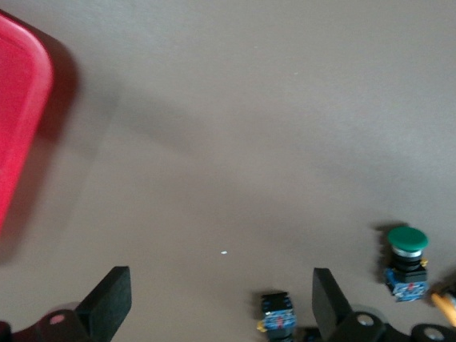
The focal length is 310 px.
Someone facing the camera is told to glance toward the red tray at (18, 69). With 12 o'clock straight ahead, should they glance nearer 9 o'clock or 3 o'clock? 3 o'clock
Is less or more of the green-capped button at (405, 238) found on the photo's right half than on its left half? more
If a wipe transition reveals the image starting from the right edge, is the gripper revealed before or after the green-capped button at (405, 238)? after
